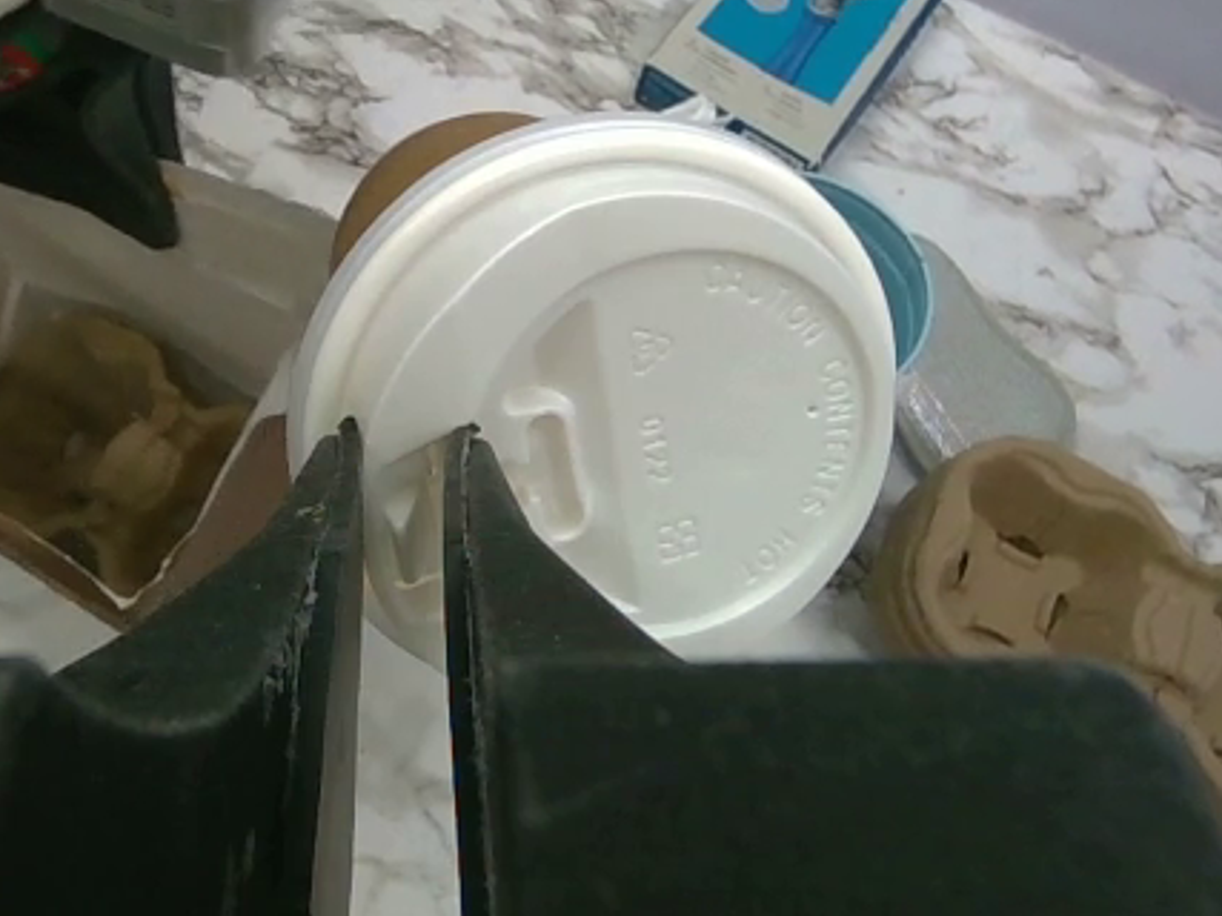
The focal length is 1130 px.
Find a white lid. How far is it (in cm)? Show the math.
Location: (616, 290)
Edges: (292, 394), (890, 381)
Size in pixels = √((890 - 292)² + (394 - 381)²) = 598 px
Real size ≈ 8.3 cm
Distance = focal length × real size / size in pixels = 1130 × 8.3 / 598 = 15.7 cm
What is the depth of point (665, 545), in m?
0.160
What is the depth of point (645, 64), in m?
0.643
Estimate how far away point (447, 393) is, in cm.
14.3
